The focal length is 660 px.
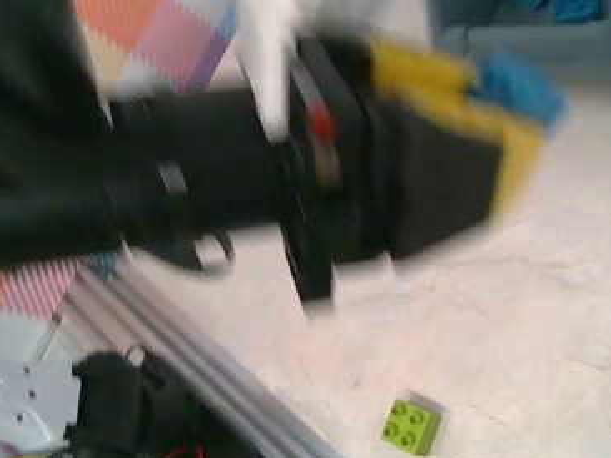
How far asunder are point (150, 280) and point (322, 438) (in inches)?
12.24

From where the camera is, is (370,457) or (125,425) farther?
(125,425)

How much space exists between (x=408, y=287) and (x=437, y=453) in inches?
5.16

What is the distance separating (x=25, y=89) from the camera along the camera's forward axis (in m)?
0.149

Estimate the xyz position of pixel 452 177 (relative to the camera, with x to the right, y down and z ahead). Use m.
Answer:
(0.048, -0.017, 0.213)

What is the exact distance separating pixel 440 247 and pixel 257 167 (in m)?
0.071

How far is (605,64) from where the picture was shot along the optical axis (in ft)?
1.395

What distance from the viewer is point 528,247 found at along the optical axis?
0.471 m

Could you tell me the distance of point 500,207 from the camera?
22.8 cm

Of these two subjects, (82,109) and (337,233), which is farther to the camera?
(337,233)

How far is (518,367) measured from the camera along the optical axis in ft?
1.462

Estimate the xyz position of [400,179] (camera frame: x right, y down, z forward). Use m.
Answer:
(0.031, -0.016, 0.211)

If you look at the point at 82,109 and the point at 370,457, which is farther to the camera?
the point at 370,457

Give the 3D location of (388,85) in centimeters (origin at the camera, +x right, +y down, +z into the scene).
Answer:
(3.0, -5.1, 23.3)

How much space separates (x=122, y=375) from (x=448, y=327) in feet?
0.895

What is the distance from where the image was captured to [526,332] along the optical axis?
0.450m

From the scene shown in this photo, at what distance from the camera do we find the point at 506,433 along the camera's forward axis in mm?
436

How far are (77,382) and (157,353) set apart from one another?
7.15 inches

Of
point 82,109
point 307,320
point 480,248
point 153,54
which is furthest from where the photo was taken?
point 153,54

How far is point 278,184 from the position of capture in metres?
0.214

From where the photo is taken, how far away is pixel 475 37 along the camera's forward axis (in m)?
0.488

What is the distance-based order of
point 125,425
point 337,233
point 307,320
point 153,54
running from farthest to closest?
point 153,54, point 307,320, point 125,425, point 337,233

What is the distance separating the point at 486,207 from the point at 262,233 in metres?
0.079
